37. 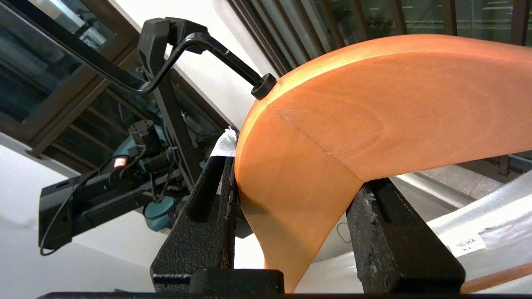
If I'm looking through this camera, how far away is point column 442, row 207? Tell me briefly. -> Depth: 1.17m.
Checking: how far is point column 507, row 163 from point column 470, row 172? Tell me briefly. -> About 0.15m, straight-line.
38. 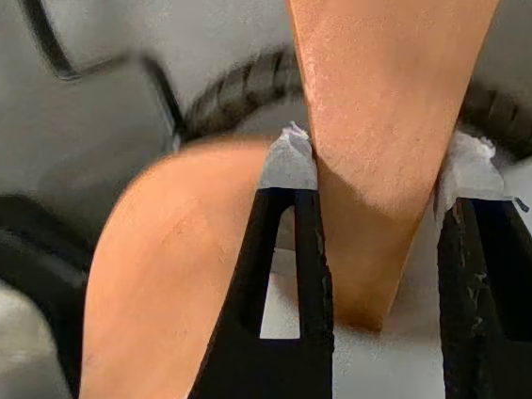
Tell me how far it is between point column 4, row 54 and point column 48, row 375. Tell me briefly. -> About 0.45m, straight-line.
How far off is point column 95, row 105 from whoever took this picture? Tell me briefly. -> Approximately 0.62m.
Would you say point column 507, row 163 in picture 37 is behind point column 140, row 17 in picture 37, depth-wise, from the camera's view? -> no
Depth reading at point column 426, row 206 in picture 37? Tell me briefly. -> About 1.22m.
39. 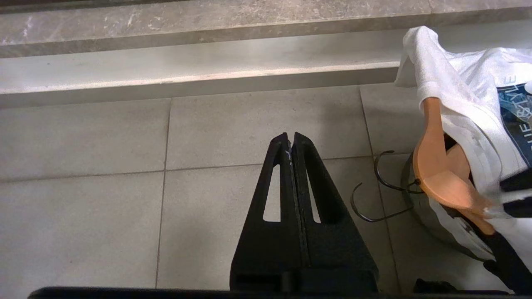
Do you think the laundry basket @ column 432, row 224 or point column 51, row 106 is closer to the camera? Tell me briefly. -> The laundry basket @ column 432, row 224, it seems.
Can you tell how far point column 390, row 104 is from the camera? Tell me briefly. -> Point column 390, row 104 sits about 0.79m away.
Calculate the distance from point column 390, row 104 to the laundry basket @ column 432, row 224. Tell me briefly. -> Roughly 0.35m.
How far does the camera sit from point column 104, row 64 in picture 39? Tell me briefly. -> Depth: 0.71m.
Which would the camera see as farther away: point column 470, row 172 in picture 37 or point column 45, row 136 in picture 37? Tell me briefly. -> point column 45, row 136 in picture 37
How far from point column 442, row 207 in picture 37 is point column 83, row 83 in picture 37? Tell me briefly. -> Around 1.75m.
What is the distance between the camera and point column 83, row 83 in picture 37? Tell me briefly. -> It's 1.27m away.
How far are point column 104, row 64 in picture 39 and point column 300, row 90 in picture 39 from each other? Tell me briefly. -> 0.54m or so.
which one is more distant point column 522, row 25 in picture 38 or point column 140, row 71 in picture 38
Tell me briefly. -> It would be point column 140, row 71 in picture 38.
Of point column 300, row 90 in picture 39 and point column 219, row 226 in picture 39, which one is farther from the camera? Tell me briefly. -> The more distant is point column 300, row 90 in picture 39.
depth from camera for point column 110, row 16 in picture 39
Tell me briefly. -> It's 0.60m away.
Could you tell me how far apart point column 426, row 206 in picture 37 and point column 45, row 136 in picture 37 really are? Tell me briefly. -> Close to 1.85m.
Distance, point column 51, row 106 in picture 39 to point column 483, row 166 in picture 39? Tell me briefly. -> Around 1.08m, point to point.
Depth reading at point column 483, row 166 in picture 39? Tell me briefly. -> Its depth is about 0.36m.
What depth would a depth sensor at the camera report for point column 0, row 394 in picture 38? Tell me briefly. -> Roughly 0.34m from the viewpoint.
